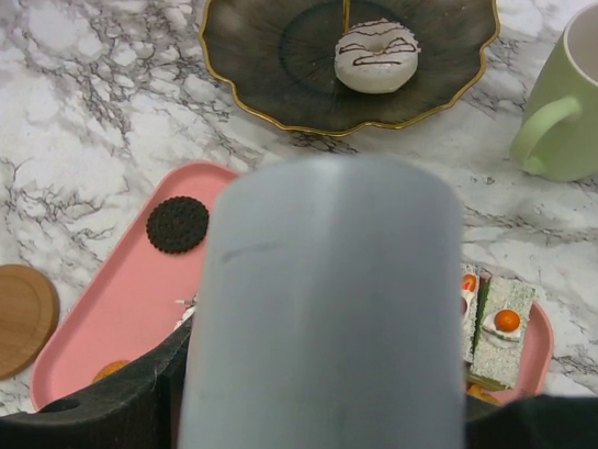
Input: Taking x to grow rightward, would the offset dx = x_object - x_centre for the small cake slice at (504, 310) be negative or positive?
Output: positive
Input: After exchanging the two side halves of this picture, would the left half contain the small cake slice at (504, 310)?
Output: yes
